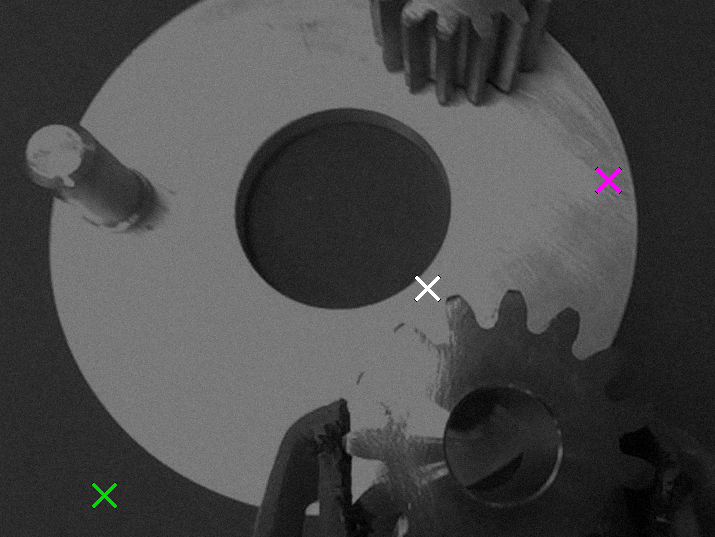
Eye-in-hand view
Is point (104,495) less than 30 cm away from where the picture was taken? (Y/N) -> Y
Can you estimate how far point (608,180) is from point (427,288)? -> Roughly 5.0 cm.
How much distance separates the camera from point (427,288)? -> Point (427,288) sits about 13.9 cm away.
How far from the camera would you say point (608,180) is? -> The depth is 14.1 cm.
